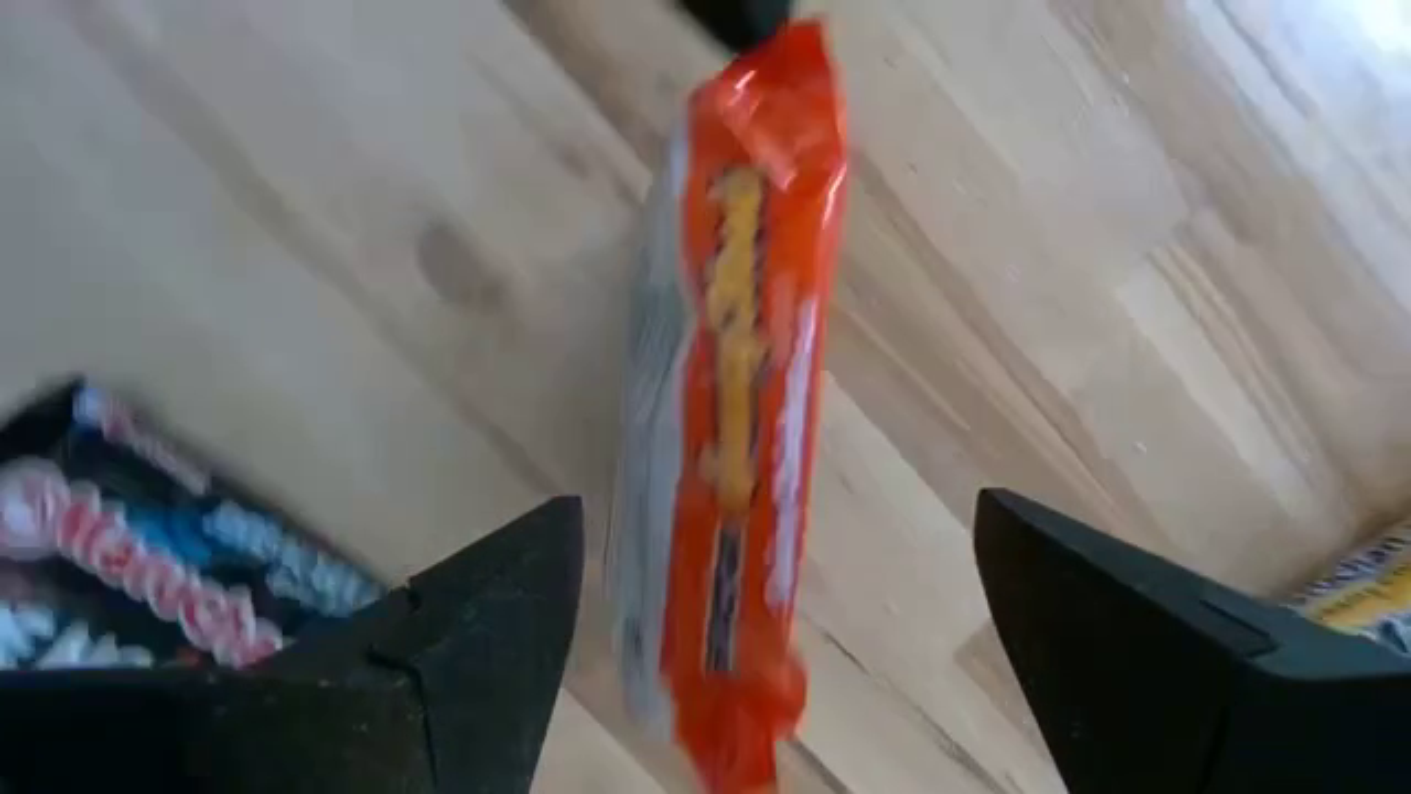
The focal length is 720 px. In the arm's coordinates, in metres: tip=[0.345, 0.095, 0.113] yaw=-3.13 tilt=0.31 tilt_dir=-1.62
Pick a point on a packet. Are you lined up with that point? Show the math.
Packet: at (739, 378)
Going straight down, the gripper lands at: (777, 499)
Gap right in the picture ≈ -0.007 m
Gap up in the picture ≈ 0.022 m
Picture right, in the arm's axes = (cos(yaw), sin(yaw)) = (cos(-3.13), sin(-3.13)) = (-1.000, -0.012)
Picture up, in the arm's axes = (-sin(yaw), cos(yaw)) = (0.012, -1.000)
Move = gap right · picture right + gap up · picture up = -0.007 · (-1.000, -0.012) + 0.022 · (0.012, -1.000) = (0.007, -0.022) m
New position = tip + move = (0.345, 0.095) + (0.007, -0.022) = (0.352, 0.073) m
Length of the move = √(0.007² + (-0.022)²) = 0.023 m
Lined up (within 0.02 m)? 0.023 ≥ 0.02, so no
